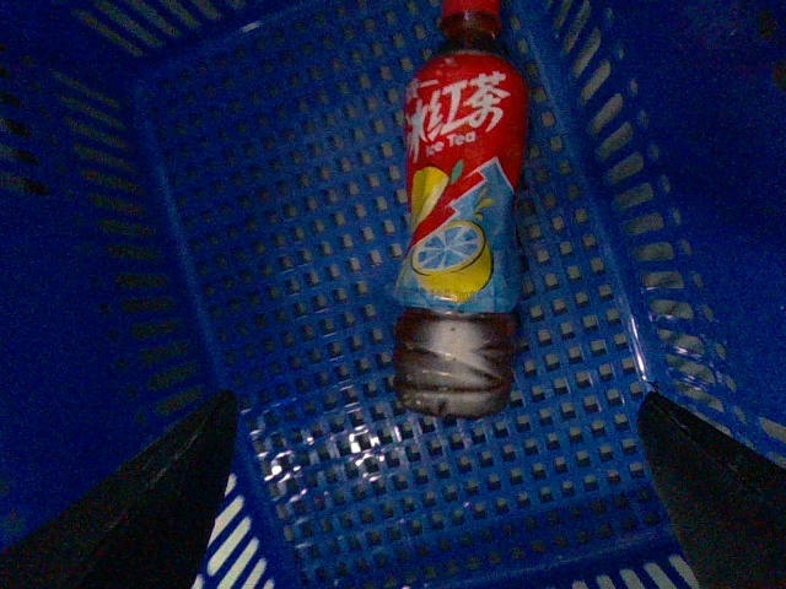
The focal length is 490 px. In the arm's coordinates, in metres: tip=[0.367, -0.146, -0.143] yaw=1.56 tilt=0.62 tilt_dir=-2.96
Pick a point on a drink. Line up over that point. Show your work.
Drink: at (457, 287)
Spot straight below the gripper: (445, 370)
Gap right in the image ≈ 0.005 m
Gap up in the image ≈ 0.040 m
Image right, in the arm's axes = (cos(yaw), sin(yaw)) = (cos(1.56), sin(1.56)) = (0.011, 1.000)
Image up, in the arm's axes = (-sin(yaw), cos(yaw)) = (-1.000, 0.011)
Move = gap right × image right + gap up × image up = 0.005 × (0.011, 1.000) + 0.040 × (-1.000, 0.011) = (-0.040, 0.005) m
Goal = tip + move = (0.367, -0.146) + (-0.040, 0.005) = (0.327, -0.141) m
Distance to move = √((-0.040)² + 0.005²) = 0.040 m
Lined up before the move (within 0.02 m)? 0.040 ≥ 0.02, so no
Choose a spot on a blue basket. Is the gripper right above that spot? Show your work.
Blue basket: at (203, 220)
Spot straight below the gripper: (445, 370)
Gap right in the image ≈ -0.159 m
Gap up in the image ≈ 0.089 m
Image right, in the arm's axes = (cos(yaw), sin(yaw)) = (cos(1.56), sin(1.56)) = (0.011, 1.000)
Image up, in the arm's axes = (-sin(yaw), cos(yaw)) = (-1.000, 0.011)
Move = gap right × image right + gap up × image up = -0.159 × (0.011, 1.000) + 0.089 × (-1.000, 0.011) = (-0.091, -0.158) m
Goal = tip + move = (0.367, -0.146) + (-0.091, -0.158) = (0.276, -0.304) m
Distance to move = √((-0.091)² + (-0.158)²) = 0.182 m
Lined up (within 0.02 m)? 0.182 ≥ 0.02, so no
